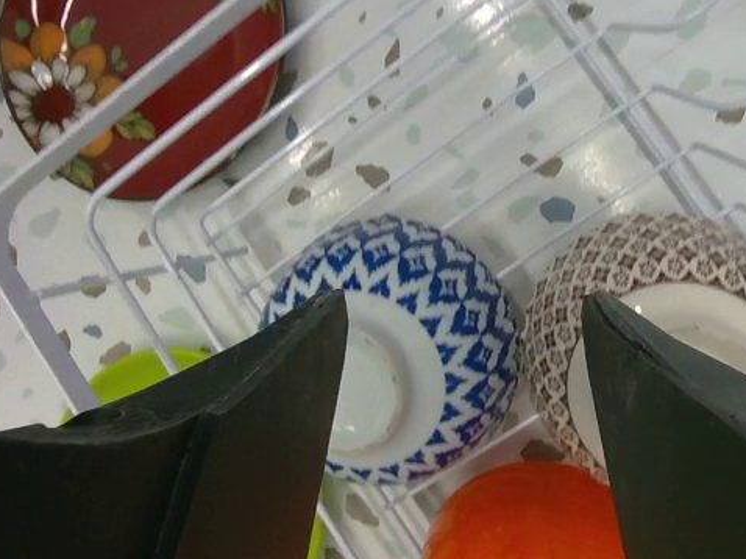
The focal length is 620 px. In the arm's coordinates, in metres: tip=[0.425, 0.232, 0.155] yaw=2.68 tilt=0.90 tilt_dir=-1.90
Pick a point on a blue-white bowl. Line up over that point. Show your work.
Blue-white bowl: at (439, 277)
Where the gripper would land: (505, 275)
Gap right in the image ≈ -0.023 m
Gap up in the image ≈ 0.001 m
Image right, in the arm's axes = (cos(yaw), sin(yaw)) = (cos(2.68), sin(2.68)) = (-0.895, 0.445)
Image up, in the arm's axes = (-sin(yaw), cos(yaw)) = (-0.445, -0.895)
Move = gap right × image right + gap up × image up = -0.023 × (-0.895, 0.445) + 0.001 × (-0.445, -0.895) = (0.020, -0.011) m
New position = tip + move = (0.425, 0.232) + (0.020, -0.011) = (0.445, 0.221) m
Distance to move = √(0.020² + (-0.011)²) = 0.023 m
Already lined up (within 0.02 m)? 0.023 ≥ 0.02, so no
